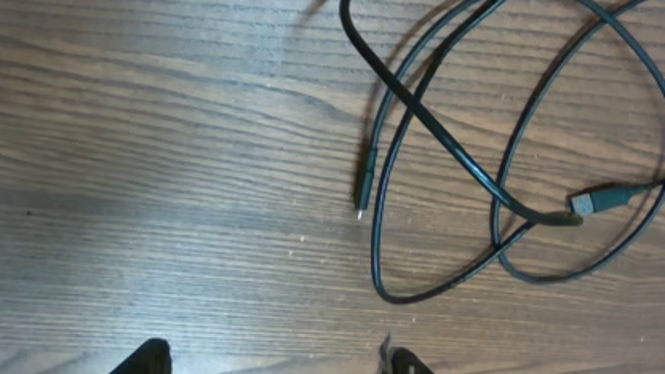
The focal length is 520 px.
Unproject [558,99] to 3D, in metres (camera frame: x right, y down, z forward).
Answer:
(0.132, -0.051, 0.317)

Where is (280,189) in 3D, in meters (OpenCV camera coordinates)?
(-0.029, 0.001, 0.279)

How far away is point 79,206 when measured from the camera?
248mm

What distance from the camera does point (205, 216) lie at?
0.270 m

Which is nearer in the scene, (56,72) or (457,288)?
(56,72)

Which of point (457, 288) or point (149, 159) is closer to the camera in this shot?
point (149, 159)

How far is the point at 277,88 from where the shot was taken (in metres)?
0.261

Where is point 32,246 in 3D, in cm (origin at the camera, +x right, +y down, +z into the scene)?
(-15.0, 3.0, 24.7)

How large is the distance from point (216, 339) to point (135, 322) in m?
0.048

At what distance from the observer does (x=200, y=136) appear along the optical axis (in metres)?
0.256

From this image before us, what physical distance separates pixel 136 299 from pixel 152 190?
0.063 meters

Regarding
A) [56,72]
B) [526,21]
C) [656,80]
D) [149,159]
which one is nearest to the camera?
[56,72]

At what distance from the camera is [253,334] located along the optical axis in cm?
30.3

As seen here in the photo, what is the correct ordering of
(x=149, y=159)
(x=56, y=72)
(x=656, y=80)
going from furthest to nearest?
(x=656, y=80), (x=149, y=159), (x=56, y=72)

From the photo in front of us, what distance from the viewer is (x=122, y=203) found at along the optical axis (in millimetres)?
254

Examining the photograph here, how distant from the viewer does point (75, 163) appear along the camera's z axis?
0.241 metres

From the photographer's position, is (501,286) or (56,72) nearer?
(56,72)

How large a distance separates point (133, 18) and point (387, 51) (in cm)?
12.7

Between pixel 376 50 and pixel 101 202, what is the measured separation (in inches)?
6.30

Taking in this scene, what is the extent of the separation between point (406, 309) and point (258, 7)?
202mm

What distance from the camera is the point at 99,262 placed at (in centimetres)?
26.0

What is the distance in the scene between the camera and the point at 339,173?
0.942 feet

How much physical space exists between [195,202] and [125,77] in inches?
2.82
